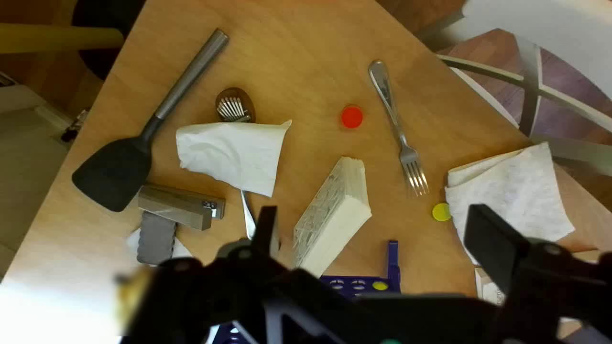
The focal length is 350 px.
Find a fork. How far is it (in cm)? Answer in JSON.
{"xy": [399, 129], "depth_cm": 52.2}
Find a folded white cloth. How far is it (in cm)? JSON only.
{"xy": [511, 191], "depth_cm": 52.4}
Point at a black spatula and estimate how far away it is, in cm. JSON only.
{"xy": [114, 172], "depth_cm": 56.0}
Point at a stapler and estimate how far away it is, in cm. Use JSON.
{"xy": [181, 205], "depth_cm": 55.9}
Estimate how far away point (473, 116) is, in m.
0.512
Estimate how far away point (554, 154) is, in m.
0.551
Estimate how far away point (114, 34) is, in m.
1.175
